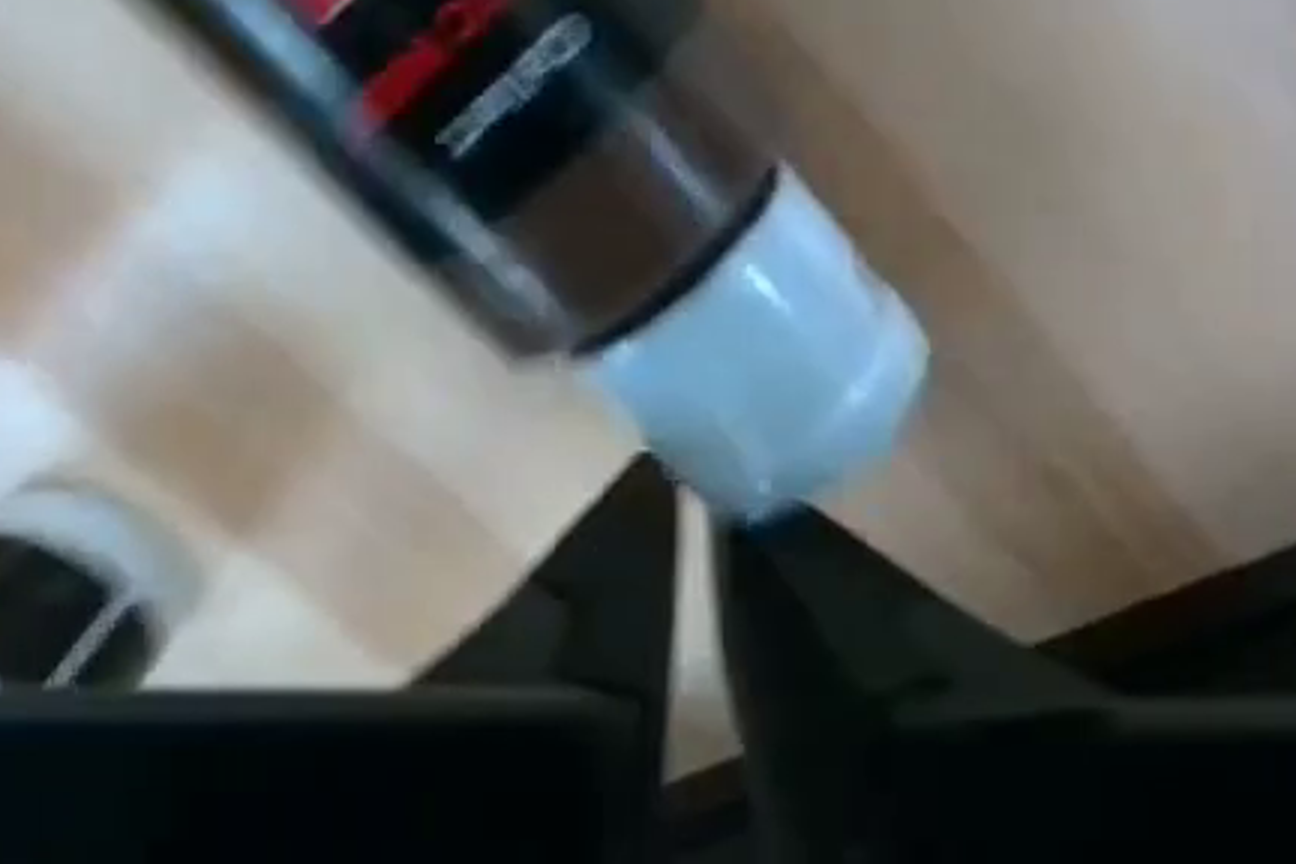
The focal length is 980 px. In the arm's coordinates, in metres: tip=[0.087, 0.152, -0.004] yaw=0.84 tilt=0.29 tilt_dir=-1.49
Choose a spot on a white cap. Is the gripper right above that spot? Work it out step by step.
White cap: at (766, 382)
Going straight down, the gripper lands at: (717, 431)
Error right in the image ≈ 0.006 m
Error up in the image ≈ 0.027 m
Image right, in the arm's axes = (cos(yaw), sin(yaw)) = (cos(0.84), sin(0.84)) = (0.667, 0.745)
Image up, in the arm's axes = (-sin(yaw), cos(yaw)) = (-0.745, 0.667)
Move = error right · image right + error up · image up = 0.006 · (0.667, 0.745) + 0.027 · (-0.745, 0.667) = (-0.016, 0.022) m
Target = tip + move = (0.087, 0.152) + (-0.016, 0.022) = (0.071, 0.174) m
Distance to move = √((-0.016)² + 0.022²) = 0.027 m
Lined up (within 0.02 m)? 0.027 ≥ 0.02, so no
